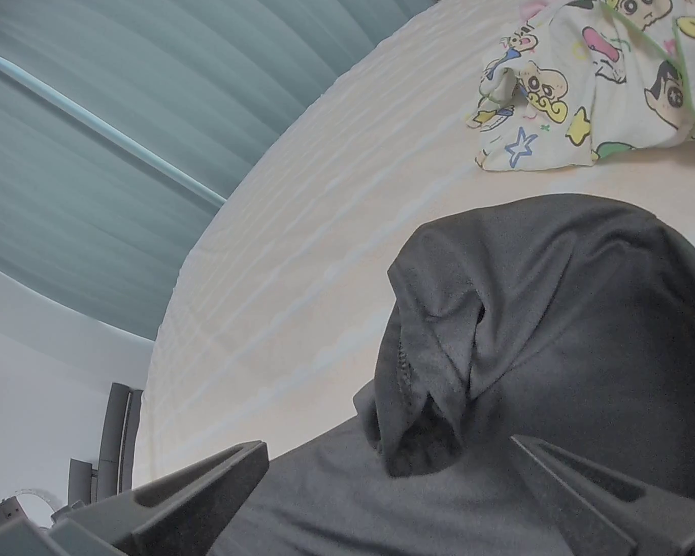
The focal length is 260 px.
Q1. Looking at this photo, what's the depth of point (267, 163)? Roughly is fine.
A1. about 79 cm

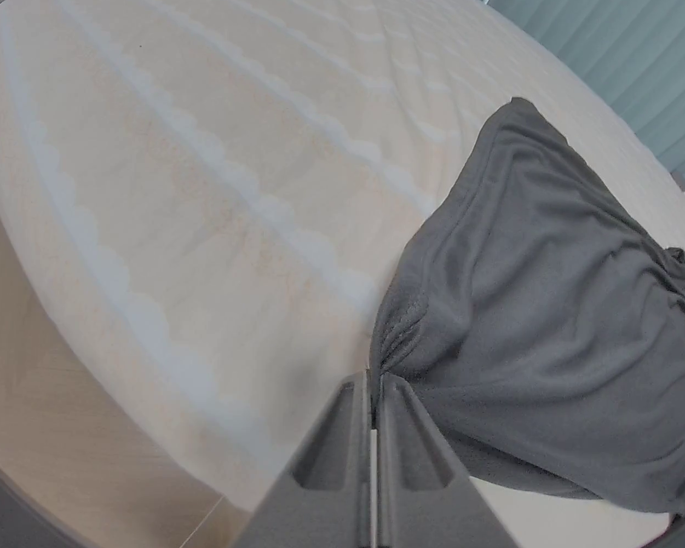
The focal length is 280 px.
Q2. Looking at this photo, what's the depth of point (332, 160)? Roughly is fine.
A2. about 17 cm

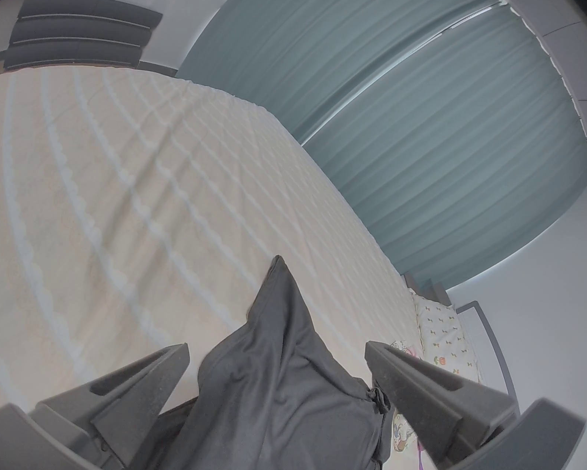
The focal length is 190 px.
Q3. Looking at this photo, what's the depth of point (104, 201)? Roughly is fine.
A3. about 17 cm

